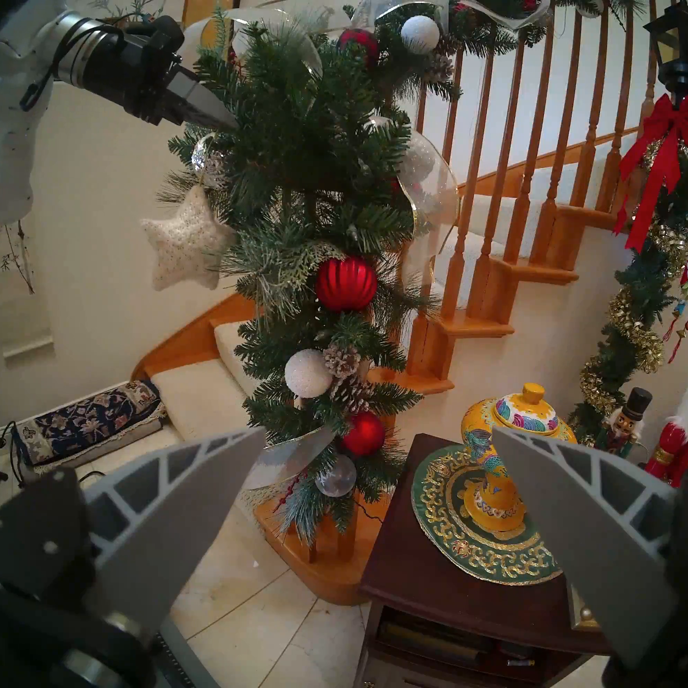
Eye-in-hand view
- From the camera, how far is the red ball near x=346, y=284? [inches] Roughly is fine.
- 16 in
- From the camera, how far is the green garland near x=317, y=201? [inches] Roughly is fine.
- 16 in
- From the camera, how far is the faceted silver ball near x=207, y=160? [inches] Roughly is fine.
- 16 in
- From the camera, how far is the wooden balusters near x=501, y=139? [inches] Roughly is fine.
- 35 in
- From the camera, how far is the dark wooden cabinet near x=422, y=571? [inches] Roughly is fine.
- 15 in
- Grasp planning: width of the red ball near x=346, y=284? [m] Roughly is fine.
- 0.07 m
